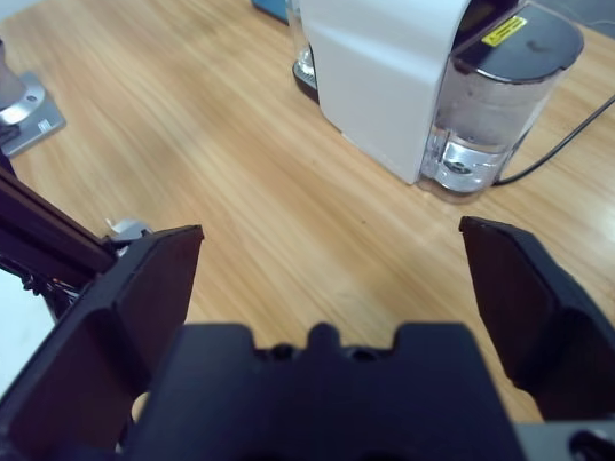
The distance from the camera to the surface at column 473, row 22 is 11.0 in.
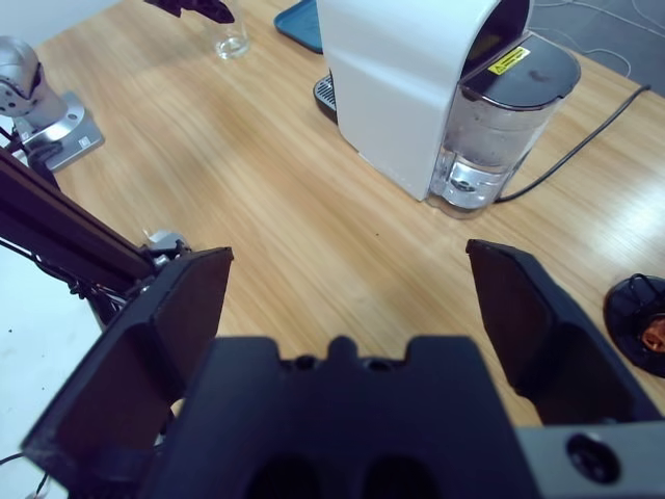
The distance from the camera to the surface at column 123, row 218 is 17.3 in.
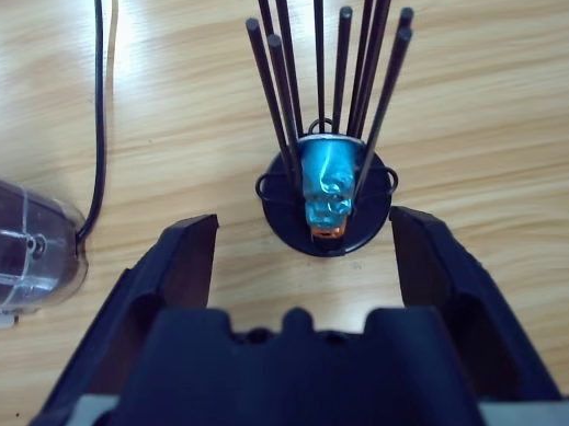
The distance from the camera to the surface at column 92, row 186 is 12.2 in.
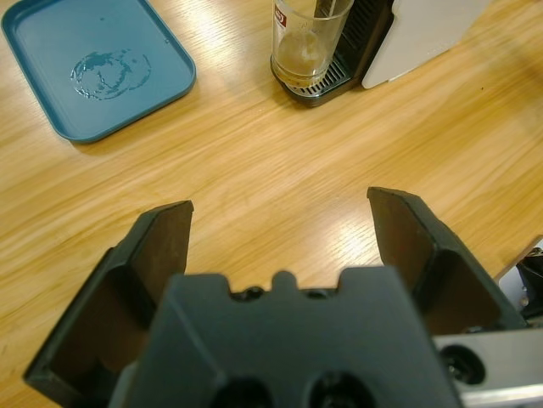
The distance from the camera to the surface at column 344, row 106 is 12.5 in.
